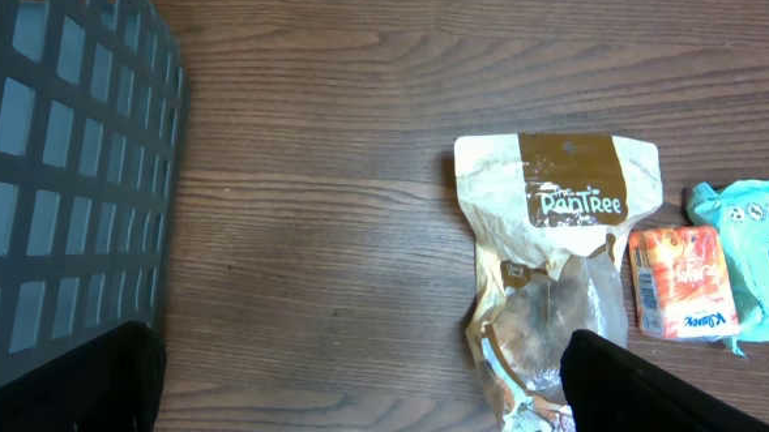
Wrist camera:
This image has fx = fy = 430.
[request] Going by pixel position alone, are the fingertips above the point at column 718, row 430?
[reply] Yes.
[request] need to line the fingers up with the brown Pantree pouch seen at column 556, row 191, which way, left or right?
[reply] Going by the photo, right.
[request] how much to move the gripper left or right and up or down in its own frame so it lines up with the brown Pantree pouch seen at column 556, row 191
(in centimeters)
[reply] It's 12.8 centimetres right and 4.4 centimetres down in the gripper's frame.
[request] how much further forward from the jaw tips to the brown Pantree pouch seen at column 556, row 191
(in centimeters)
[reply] That'd be 17.8 centimetres.
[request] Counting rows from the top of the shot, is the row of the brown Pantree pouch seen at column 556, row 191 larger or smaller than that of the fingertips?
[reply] The row number is smaller for the brown Pantree pouch seen at column 556, row 191.
